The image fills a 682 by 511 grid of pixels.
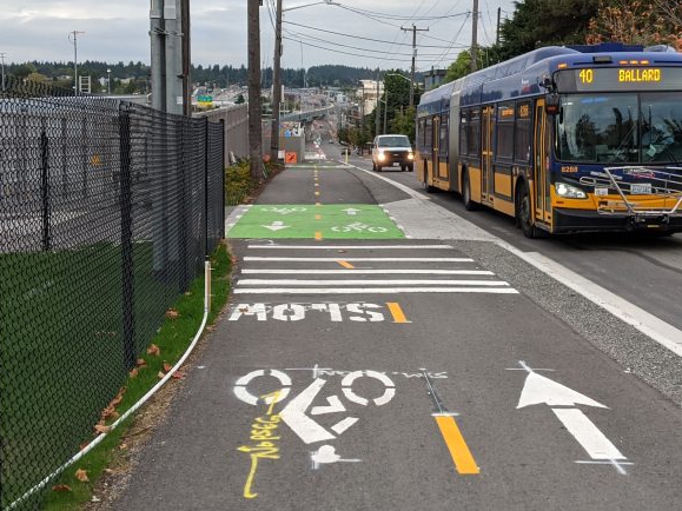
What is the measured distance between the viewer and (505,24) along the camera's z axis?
50.7 meters

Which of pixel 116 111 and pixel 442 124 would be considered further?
pixel 442 124

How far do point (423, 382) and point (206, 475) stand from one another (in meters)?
2.38

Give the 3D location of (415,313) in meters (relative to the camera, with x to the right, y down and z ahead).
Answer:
(0.80, 0.62, 10.17)

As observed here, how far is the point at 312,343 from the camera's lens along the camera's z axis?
28.8 feet

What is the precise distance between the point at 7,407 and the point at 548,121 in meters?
11.4

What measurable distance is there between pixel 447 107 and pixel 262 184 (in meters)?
8.12

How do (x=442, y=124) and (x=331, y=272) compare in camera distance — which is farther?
(x=442, y=124)

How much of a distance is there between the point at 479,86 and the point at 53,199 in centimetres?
1715

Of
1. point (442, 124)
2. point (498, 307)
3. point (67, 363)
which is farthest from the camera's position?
point (442, 124)

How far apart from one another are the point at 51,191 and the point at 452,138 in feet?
66.6

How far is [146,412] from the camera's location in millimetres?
6715

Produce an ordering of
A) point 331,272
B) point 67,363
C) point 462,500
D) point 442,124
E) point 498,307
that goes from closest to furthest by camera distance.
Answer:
point 462,500
point 67,363
point 498,307
point 331,272
point 442,124

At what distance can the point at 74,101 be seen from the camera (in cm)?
553

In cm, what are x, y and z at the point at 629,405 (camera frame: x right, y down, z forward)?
(206, 107, 674)

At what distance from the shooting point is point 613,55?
15.1 m

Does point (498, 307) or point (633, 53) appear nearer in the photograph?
point (498, 307)

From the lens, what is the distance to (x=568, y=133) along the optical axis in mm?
14830

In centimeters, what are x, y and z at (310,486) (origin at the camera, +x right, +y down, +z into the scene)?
(-17, 126, 526)

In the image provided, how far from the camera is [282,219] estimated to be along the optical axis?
20.7 meters

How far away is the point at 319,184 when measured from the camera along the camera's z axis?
32796 millimetres

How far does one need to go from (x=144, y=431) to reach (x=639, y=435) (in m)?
3.21

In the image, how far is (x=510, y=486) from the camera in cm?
522
